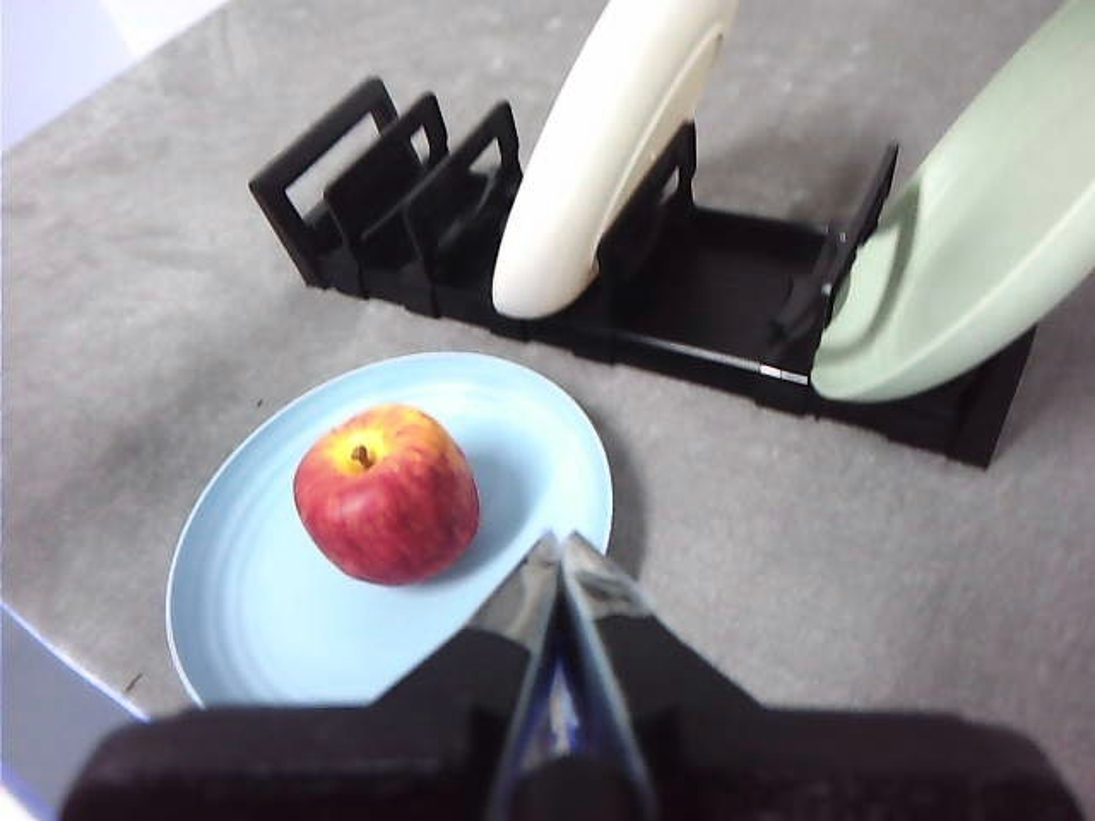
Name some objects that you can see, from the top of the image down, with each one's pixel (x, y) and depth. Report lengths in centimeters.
- white plate: [644, 67], 27.8 cm
- light green plate: [994, 228], 31.3 cm
- black dish rack: [734, 303], 41.3 cm
- red apple: [387, 495], 29.5 cm
- light blue plate: [255, 613], 34.6 cm

